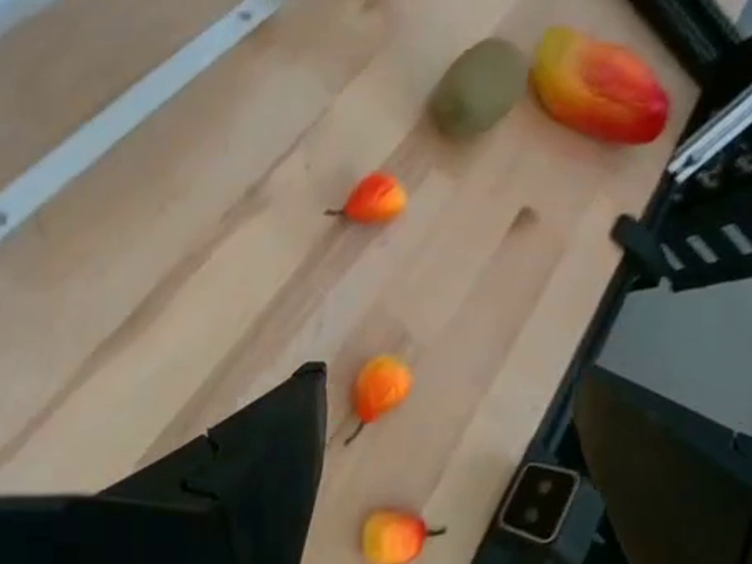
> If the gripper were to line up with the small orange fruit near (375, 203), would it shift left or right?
left
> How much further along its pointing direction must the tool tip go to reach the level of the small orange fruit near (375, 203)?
19.8 cm
